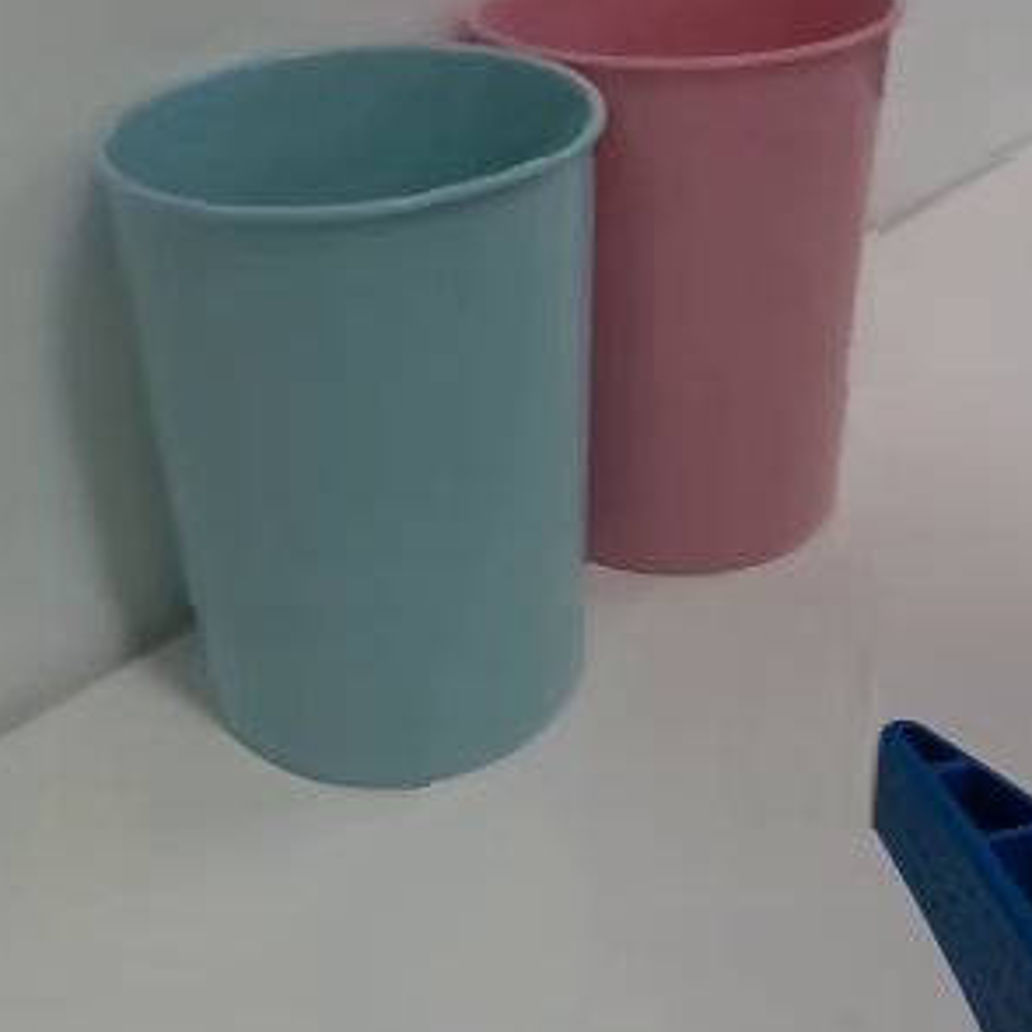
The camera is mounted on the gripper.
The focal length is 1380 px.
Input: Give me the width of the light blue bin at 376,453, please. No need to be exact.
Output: 15 cm
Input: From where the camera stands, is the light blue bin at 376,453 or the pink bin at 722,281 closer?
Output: the light blue bin
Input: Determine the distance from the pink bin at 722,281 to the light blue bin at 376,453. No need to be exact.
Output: 17 cm
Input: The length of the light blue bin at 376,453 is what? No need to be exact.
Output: 27 cm
